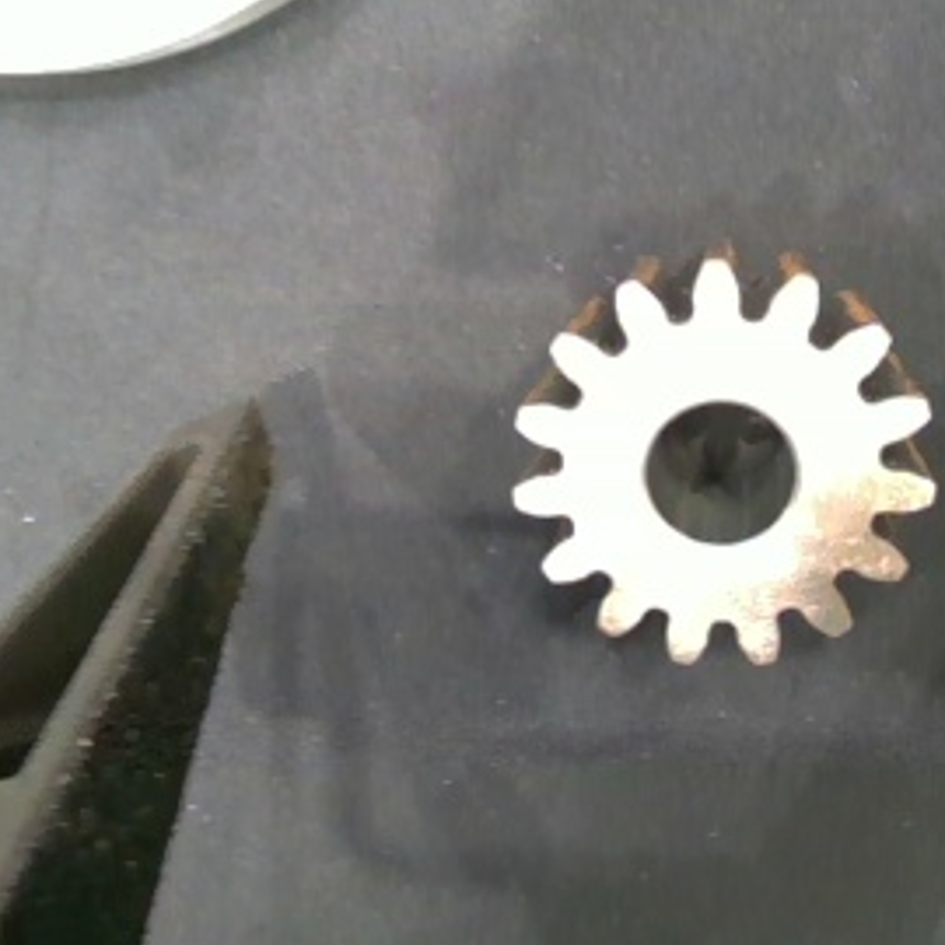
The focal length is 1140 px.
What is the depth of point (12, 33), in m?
0.128
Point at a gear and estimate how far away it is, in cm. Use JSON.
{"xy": [698, 362], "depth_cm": 11.1}
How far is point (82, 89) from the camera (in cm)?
13.6
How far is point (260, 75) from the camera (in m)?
0.132
